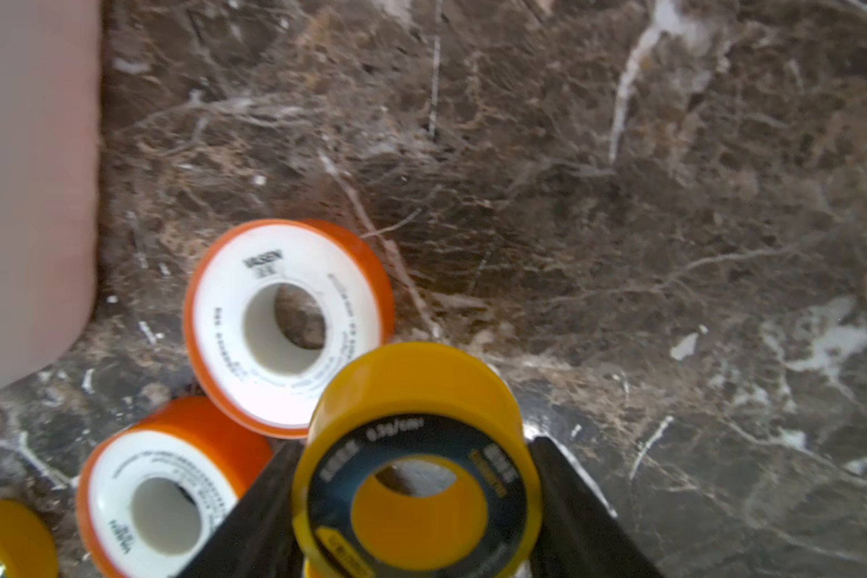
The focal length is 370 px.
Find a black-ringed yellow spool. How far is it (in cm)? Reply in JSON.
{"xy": [416, 402], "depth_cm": 7.3}
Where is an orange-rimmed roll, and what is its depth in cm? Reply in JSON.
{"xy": [264, 379], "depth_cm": 13.3}
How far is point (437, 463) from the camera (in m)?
0.077
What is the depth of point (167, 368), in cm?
16.4
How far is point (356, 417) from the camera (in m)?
0.073
